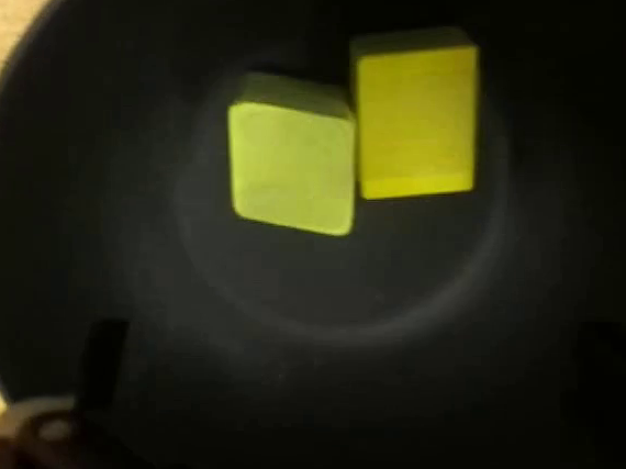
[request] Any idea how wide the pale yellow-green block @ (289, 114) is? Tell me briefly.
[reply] 2.9 cm, roughly.
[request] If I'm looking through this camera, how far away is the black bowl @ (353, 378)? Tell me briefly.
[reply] 23.3 cm or so.
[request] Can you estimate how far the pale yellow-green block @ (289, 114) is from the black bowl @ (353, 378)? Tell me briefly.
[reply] About 8.4 cm.
